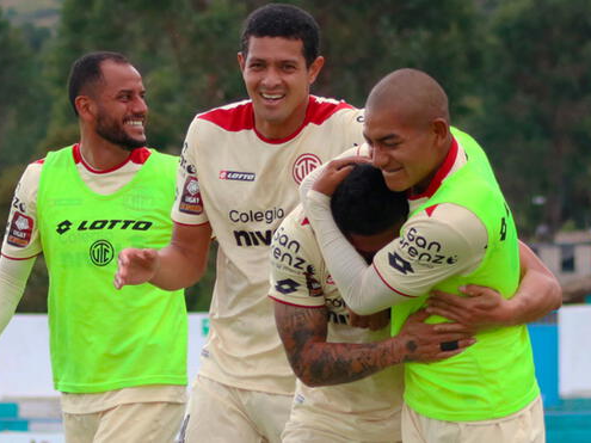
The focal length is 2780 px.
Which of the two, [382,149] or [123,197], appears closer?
[382,149]

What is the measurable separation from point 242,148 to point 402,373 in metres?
1.55

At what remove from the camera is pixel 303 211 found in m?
9.61

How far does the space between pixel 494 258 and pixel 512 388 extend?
0.46 metres

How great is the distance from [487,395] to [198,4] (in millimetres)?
61264

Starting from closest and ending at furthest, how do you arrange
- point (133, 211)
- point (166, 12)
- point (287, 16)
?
point (287, 16) → point (133, 211) → point (166, 12)

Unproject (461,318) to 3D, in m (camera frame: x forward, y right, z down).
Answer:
(9.02, 0.54, 0.31)

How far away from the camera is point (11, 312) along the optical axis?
44.7 feet

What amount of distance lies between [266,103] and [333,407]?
4.53ft

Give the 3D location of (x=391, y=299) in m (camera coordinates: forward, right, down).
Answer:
(8.99, 0.31, 0.25)

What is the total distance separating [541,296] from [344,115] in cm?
204

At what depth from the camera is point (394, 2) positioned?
75421 millimetres

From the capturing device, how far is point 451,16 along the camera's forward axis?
75973 millimetres

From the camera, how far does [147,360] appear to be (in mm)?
12739

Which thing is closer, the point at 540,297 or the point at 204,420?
the point at 540,297

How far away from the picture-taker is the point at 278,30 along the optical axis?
35.9ft

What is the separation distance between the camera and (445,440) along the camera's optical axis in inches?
361

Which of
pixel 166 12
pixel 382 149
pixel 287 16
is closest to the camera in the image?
pixel 382 149

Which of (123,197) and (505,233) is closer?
(505,233)

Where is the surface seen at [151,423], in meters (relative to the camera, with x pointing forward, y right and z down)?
(12.60, -0.65, 0.91)

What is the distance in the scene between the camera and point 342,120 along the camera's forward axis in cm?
1119

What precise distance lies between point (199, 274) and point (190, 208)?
0.32 meters

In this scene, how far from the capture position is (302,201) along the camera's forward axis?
31.1 ft
